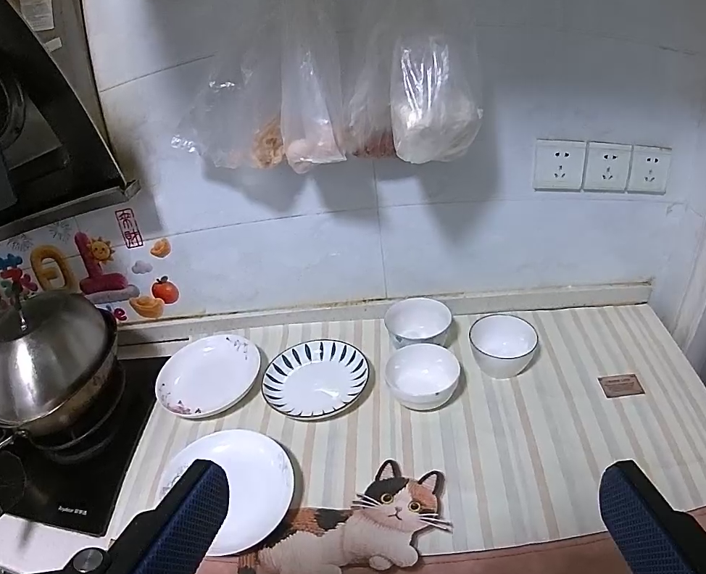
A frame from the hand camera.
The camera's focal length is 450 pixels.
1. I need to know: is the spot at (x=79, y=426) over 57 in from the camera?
no
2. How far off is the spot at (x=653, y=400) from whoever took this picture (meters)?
0.597 m
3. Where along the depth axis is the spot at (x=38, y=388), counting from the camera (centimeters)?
56.1 cm
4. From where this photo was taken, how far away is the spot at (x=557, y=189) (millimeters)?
704 mm
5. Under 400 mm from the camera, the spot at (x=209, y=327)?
no
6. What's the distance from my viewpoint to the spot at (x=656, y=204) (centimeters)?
69.5 cm
